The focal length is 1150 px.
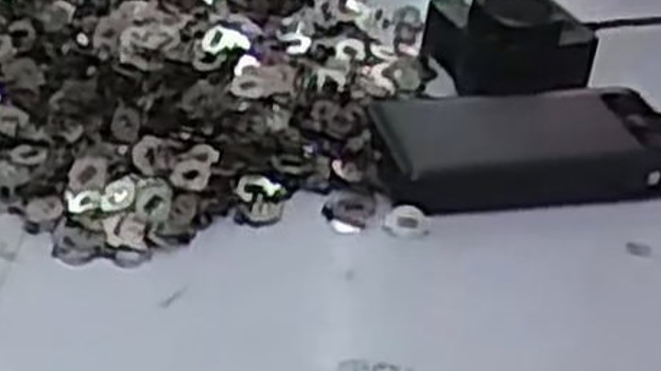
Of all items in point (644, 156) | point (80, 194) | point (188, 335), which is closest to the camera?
point (188, 335)

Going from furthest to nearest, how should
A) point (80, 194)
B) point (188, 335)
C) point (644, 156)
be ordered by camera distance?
point (644, 156)
point (80, 194)
point (188, 335)

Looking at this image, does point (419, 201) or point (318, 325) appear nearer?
point (318, 325)

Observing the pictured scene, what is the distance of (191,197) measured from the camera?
21.85 inches

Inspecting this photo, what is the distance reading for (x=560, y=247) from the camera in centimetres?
58.4

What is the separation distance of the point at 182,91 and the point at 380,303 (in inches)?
6.34

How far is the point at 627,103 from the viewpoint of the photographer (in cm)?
64.9

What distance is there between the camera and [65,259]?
52.3 centimetres

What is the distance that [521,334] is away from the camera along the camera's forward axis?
1.719 feet

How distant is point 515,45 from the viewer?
67.1cm

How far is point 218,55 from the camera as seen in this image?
2.026 ft

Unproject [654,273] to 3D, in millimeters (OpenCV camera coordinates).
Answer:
(152, 41, 576)

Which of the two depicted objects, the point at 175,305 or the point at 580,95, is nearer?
the point at 175,305

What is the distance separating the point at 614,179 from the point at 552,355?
13.0 cm

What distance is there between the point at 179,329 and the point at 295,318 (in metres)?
0.051

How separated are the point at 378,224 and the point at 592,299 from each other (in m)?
0.102

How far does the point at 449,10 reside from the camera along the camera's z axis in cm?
69.9

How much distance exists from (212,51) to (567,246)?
20.8 centimetres

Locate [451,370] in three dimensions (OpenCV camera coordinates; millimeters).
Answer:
(48, 75, 491)

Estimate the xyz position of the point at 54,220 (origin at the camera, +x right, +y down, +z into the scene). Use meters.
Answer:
(-0.131, 0.017, 0.537)

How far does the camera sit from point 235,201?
1.851 ft

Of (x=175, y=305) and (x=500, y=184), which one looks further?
(x=500, y=184)

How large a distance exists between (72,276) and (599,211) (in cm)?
26.9
